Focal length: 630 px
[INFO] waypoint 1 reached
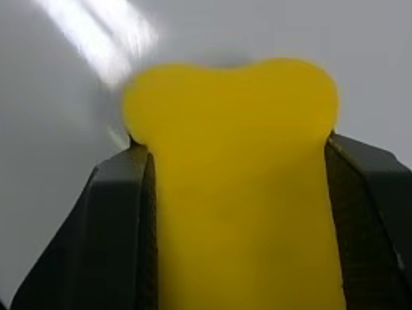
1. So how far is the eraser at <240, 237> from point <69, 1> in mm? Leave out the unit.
65
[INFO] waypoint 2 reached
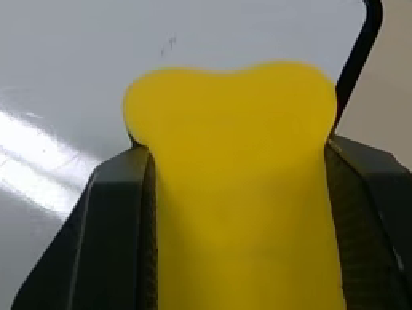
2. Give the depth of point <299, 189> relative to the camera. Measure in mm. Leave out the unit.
98
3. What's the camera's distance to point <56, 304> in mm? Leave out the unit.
66
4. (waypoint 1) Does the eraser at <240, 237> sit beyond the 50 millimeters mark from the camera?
Yes
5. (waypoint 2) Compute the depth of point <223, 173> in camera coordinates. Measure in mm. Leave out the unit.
99
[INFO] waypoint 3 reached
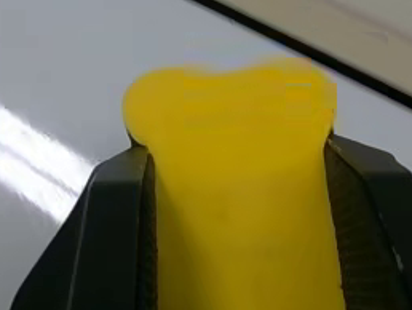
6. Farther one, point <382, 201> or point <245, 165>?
point <245, 165>
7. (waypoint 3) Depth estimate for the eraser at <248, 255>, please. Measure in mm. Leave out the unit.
94
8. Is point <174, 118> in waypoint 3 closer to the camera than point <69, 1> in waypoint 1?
Yes
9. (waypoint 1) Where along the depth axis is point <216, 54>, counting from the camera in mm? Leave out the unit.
130
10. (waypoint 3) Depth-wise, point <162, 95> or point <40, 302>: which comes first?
point <40, 302>
